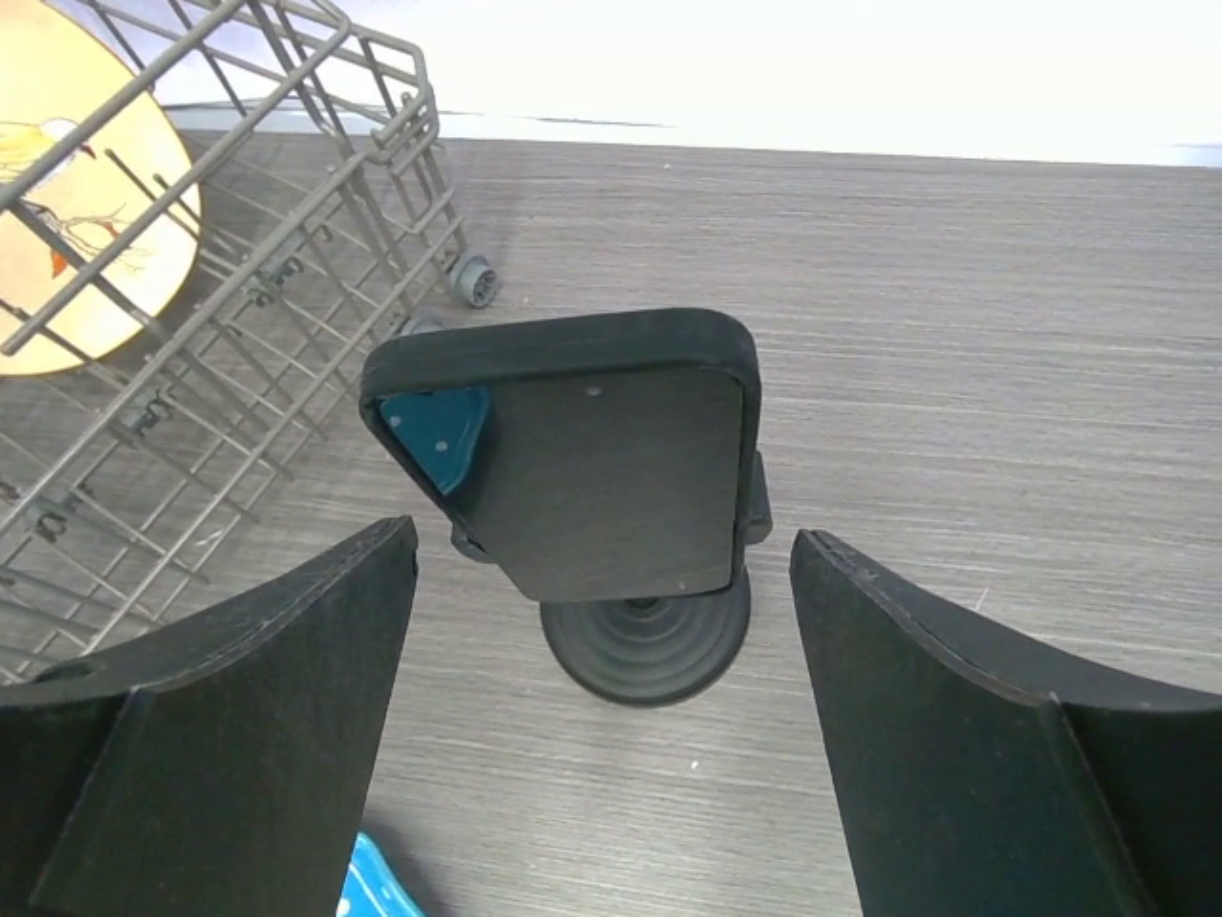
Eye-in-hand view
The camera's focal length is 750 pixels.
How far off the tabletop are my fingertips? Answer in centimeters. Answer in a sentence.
The fingertips are 25.6 centimeters off the tabletop.
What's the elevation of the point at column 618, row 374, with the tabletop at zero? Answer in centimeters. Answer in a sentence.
The point at column 618, row 374 is 28.6 centimeters above the tabletop.
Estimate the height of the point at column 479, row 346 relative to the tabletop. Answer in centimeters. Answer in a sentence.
Measured up from the tabletop, the point at column 479, row 346 is at 28.8 centimeters.
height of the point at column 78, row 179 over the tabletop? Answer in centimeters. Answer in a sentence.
The point at column 78, row 179 is 11.3 centimeters above the tabletop.
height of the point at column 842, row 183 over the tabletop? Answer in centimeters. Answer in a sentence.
Relative to the tabletop, the height of the point at column 842, row 183 is 0.0 centimeters.
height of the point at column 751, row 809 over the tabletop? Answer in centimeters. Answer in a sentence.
The point at column 751, row 809 is 0.0 centimeters above the tabletop.
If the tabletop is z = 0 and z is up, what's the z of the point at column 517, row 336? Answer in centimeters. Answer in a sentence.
Relative to the tabletop, the height of the point at column 517, row 336 is 28.9 centimeters.
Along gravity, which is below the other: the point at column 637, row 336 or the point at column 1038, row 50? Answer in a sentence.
The one that's lower is the point at column 1038, row 50.
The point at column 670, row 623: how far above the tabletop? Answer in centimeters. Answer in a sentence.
Measured up from the tabletop, the point at column 670, row 623 is at 1.7 centimeters.
